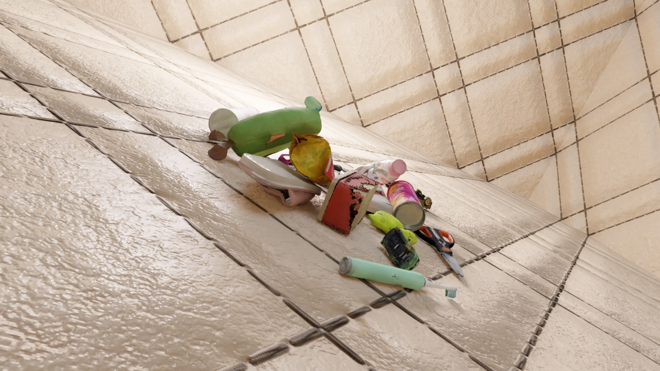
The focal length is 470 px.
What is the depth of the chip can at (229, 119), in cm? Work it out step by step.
Opposite edges: (210, 131), (258, 112)
Physical size parallel to the image plane ≈ 12.8 cm
Size in pixels = sqrt((258 - 210)^2 + (131 - 112)^2) = 52 px
Distance = focal length * physical size / size in pixels = 470 * 12.8 / 52 = 115.7 cm
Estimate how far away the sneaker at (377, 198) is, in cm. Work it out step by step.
Opposite edges: (334, 165), (392, 213)
Physical size parallel to the image plane ≈ 17.3 cm
Size in pixels = sqrt((392 - 334)^2 + (213 - 165)^2) = 75 px
Distance = focal length * physical size / size in pixels = 470 * 17.3 / 75 = 108.4 cm
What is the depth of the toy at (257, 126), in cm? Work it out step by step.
Opposite edges: (209, 137), (321, 121)
Physical size parallel to the image plane ≈ 23.1 cm
Size in pixels = sqrt((321 - 209)^2 + (137 - 121)^2) = 113 px
Distance = focal length * physical size / size in pixels = 470 * 23.1 / 113 = 96.1 cm
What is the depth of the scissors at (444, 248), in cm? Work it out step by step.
Opposite edges: (415, 230), (463, 277)
Physical size parallel to the image plane ≈ 13.7 cm
Size in pixels = sqrt((463 - 415)^2 + (277 - 230)^2) = 67 px
Distance = focal length * physical size / size in pixels = 470 * 13.7 / 67 = 96.1 cm
